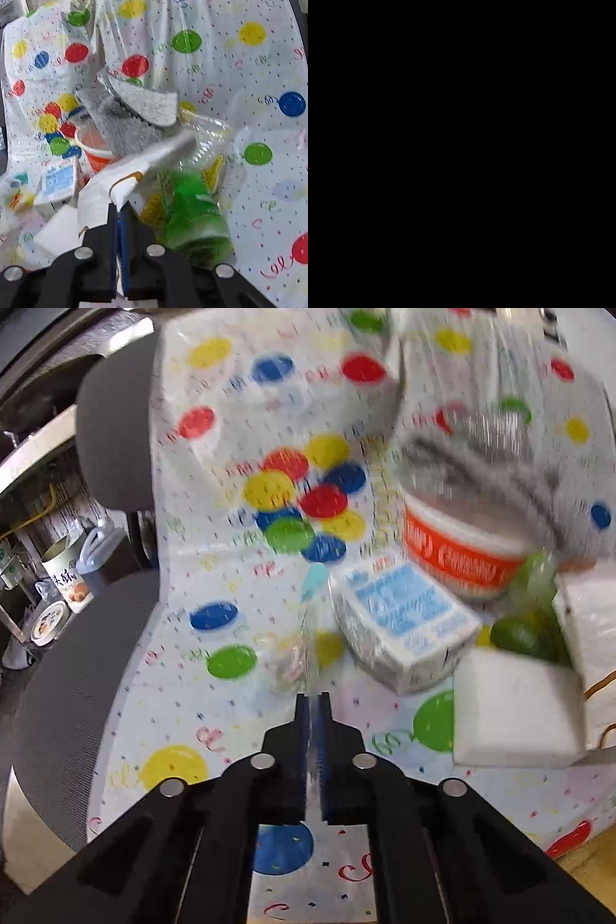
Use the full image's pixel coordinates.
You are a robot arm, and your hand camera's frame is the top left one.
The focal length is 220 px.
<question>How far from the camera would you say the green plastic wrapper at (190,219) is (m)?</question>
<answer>0.199 meters</answer>
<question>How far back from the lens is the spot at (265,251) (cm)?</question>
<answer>21.3 centimeters</answer>
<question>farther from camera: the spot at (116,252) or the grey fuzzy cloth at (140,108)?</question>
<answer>The grey fuzzy cloth at (140,108)</answer>
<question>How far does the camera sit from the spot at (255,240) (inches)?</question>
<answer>9.0 inches</answer>
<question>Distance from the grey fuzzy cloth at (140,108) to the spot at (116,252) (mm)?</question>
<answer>235 millimeters</answer>
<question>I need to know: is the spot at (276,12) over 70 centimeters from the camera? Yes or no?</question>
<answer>No</answer>
